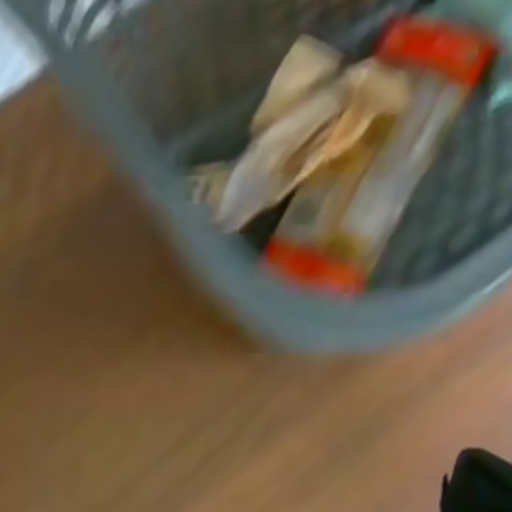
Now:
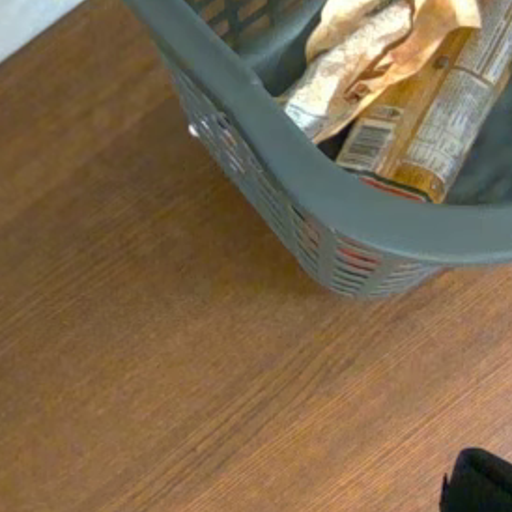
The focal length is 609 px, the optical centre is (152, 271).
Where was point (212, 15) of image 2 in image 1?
[166, 87]
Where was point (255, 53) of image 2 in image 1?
[211, 119]
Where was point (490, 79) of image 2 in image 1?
[417, 155]
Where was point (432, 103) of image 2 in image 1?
[363, 178]
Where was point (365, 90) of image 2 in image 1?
[302, 164]
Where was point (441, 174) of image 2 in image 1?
[372, 242]
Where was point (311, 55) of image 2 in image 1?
[254, 130]
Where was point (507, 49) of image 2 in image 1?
[432, 128]
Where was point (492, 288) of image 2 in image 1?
[422, 345]
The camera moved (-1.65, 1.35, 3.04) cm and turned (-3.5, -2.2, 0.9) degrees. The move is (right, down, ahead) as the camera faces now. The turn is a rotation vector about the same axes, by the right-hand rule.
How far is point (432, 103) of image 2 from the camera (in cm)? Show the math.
Match in image 1: (363, 178)
Lens distortion: small
Without the rotation = (363, 178) rotated by (3.5, 2.2, -0.9) degrees = (390, 134)
Shift in x = 390 - 432 = -42 px
Pixels from centre = 390 - 152 = 238 px
Depth = (focal length * move right - pixels from centre * move ahead) / shift = (609 * (-1.65) - 238 * 3.04) / (-42) = (-1004.85 - 723.52) / (-42) = -1728.37 / (-42) = 41.2 cm
